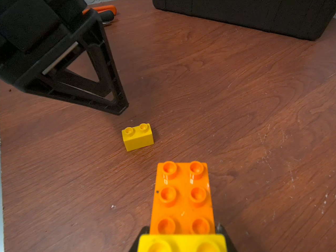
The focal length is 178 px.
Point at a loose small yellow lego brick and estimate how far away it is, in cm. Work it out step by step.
Location: (137, 136)
Edges: (123, 140), (152, 132)
Size in the image = √((152 − 123)² + (140 − 132)²) = 30 px
Actual size ≈ 3.0 cm
Depth = focal length × actual size ÷ size in the image = 178 × 3.0 ÷ 30 = 17.8 cm
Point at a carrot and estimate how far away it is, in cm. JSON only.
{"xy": [182, 196], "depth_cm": 8.9}
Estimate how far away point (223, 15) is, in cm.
39.4
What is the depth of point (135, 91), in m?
0.250
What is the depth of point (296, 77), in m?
0.282
